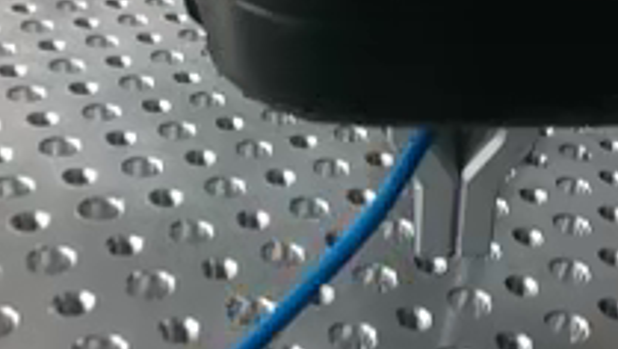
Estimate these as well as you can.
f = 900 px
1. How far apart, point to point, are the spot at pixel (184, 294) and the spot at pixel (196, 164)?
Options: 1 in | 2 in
2 in
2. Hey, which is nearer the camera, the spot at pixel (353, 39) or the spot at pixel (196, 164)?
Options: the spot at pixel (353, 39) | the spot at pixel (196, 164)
the spot at pixel (353, 39)
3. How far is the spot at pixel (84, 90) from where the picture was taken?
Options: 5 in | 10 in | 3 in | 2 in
10 in
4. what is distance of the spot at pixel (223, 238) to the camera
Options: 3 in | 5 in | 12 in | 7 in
7 in
